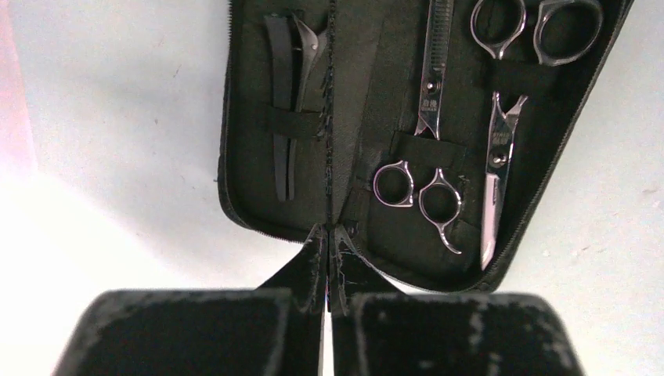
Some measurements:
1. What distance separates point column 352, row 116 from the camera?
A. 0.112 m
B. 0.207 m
B
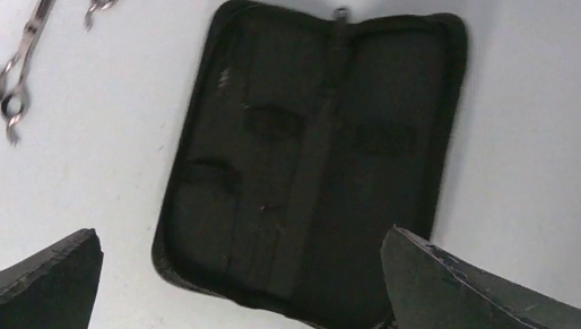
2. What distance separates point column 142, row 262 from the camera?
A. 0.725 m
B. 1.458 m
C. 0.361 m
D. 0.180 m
C
